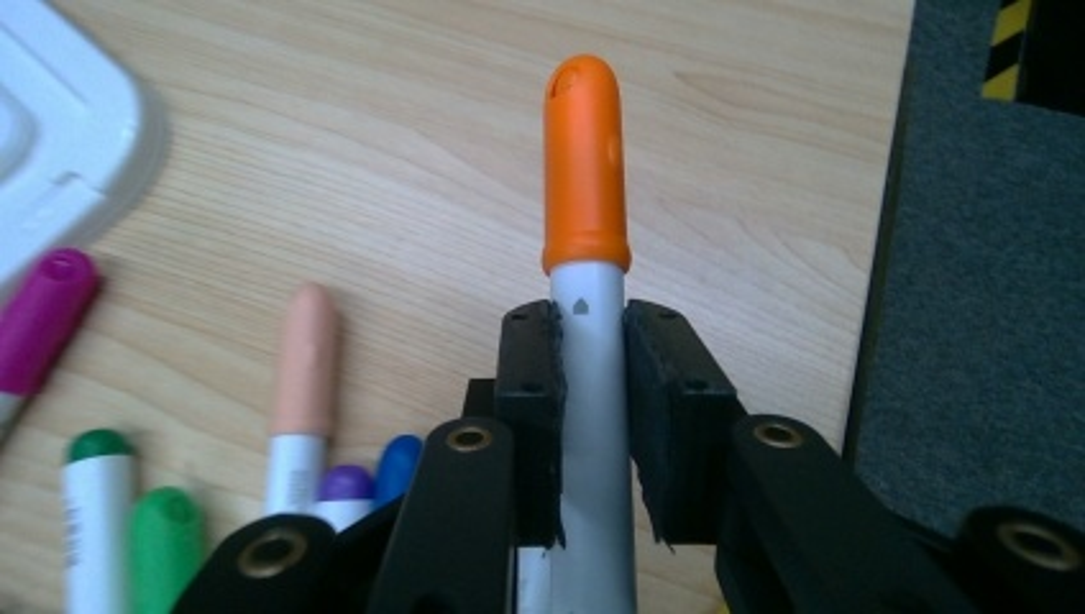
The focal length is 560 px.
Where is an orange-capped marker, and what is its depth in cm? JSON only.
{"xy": [587, 193], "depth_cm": 11.5}
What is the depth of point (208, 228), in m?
0.195
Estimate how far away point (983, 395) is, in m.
0.807
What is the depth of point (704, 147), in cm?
20.0
